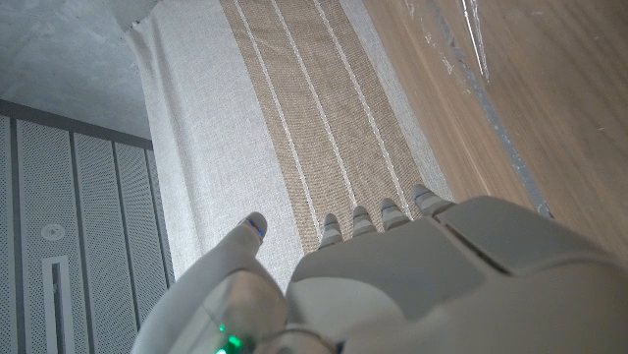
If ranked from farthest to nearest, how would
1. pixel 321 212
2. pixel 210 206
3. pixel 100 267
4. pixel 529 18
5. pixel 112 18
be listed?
pixel 100 267 > pixel 112 18 > pixel 210 206 > pixel 321 212 > pixel 529 18

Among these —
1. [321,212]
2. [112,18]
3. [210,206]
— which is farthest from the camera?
[112,18]

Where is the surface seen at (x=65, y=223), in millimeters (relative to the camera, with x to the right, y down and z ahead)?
(-1092, 144, 950)

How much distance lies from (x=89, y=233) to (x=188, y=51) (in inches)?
36.32

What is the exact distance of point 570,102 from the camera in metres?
0.151

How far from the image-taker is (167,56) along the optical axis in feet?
2.484

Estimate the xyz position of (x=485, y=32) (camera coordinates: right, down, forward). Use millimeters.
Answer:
(159, -133, 203)

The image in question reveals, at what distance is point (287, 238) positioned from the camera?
550mm

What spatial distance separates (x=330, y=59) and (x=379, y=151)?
0.861 ft

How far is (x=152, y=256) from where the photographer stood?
121.8cm

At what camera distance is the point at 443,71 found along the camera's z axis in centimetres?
30.6

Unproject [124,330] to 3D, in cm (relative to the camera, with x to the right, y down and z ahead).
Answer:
(-88.0, 60.6, 100.2)

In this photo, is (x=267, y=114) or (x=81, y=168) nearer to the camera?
(x=267, y=114)

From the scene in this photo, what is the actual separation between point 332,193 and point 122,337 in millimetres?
1199

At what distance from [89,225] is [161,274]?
401mm

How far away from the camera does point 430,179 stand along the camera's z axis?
1.531ft

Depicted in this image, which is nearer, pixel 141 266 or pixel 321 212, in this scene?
pixel 321 212

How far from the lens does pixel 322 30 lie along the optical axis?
1.909 ft

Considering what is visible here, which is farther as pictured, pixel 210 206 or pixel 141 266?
pixel 141 266

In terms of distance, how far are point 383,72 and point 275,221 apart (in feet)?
1.417

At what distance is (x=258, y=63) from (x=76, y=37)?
817 mm

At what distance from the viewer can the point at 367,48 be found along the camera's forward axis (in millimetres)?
541

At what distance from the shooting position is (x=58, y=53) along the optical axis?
0.873m
